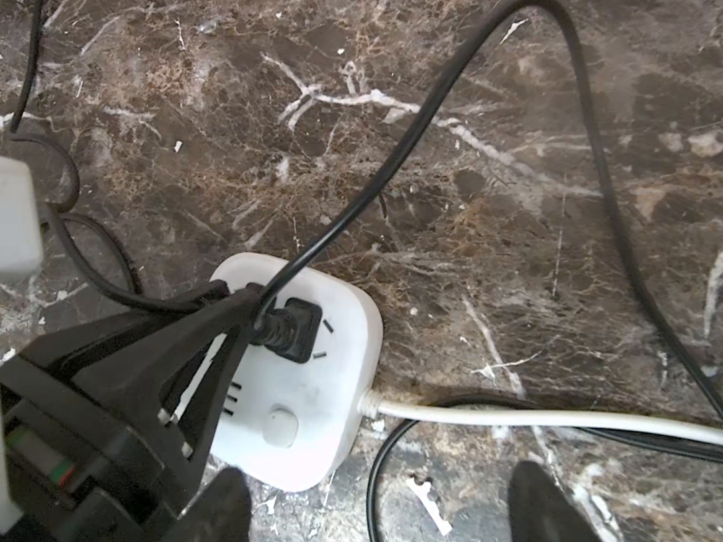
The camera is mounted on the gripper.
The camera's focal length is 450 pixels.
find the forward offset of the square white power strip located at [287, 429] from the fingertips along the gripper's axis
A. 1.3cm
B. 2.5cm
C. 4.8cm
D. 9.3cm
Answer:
D
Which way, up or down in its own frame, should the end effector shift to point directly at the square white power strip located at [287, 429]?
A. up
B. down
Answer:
B
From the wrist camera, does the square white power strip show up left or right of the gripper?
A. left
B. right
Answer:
A
